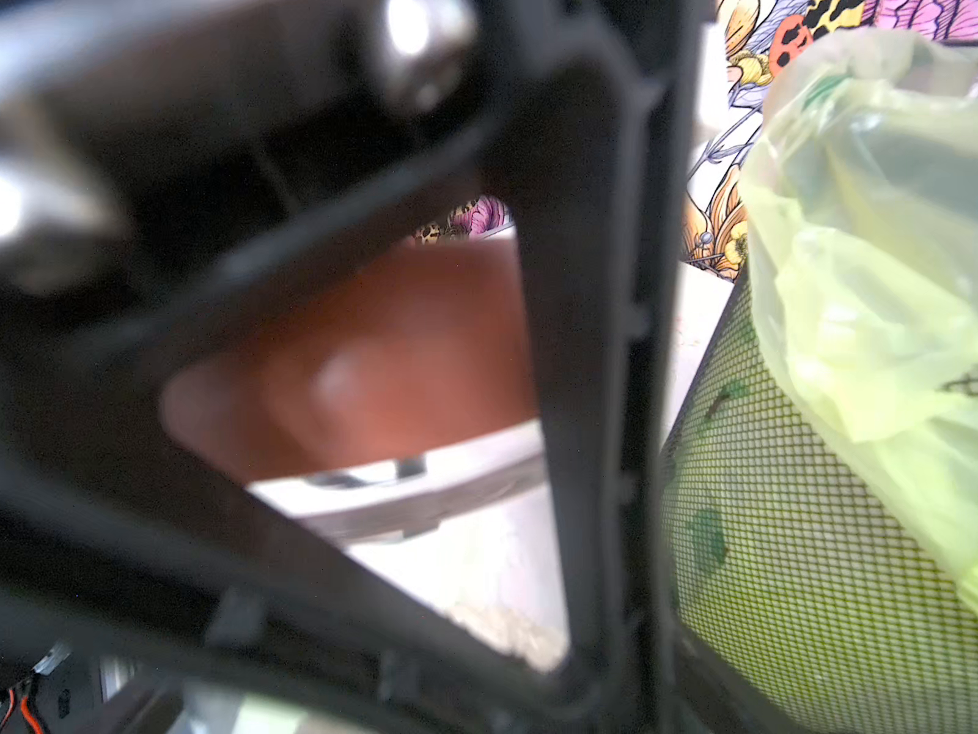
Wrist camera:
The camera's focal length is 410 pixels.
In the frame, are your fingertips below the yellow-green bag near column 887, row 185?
Yes.
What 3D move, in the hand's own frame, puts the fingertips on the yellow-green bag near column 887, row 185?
9.7 centimetres to the right, 8.4 centimetres up, 3.6 centimetres forward.
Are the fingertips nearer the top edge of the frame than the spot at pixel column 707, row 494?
No.
